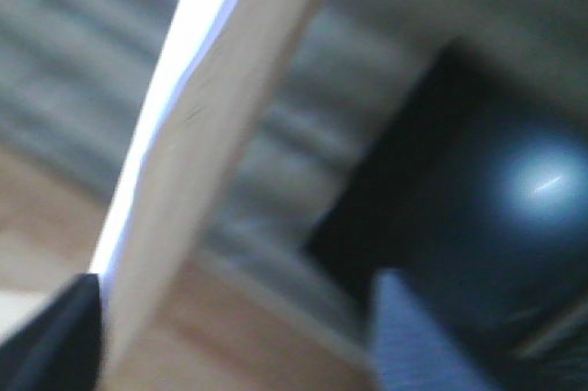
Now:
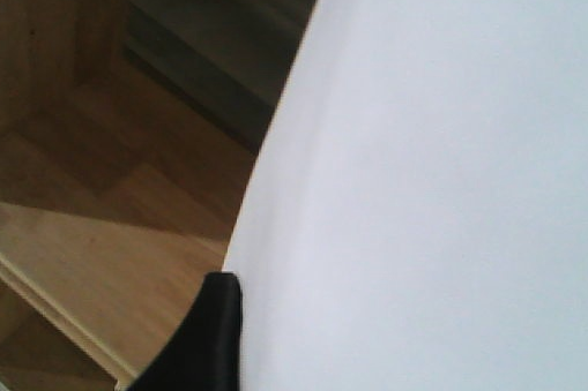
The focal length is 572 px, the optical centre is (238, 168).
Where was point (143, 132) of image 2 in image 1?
[6, 199]
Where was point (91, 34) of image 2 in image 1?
out of view
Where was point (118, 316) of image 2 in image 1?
out of view
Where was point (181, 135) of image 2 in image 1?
[45, 200]
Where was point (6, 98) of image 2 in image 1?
out of view
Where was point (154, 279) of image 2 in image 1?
hidden
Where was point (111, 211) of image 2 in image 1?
out of view
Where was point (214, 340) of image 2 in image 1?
on the gripper
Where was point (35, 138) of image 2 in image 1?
out of view
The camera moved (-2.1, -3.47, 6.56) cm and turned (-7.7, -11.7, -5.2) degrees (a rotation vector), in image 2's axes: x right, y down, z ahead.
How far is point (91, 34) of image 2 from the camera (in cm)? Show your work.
Match in image 1: out of view, so can't triangulate
Depth by eye ≈ 63.8 cm
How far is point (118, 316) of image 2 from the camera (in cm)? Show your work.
Match in image 1: out of view, so can't triangulate
Depth by eye ≈ 54.6 cm
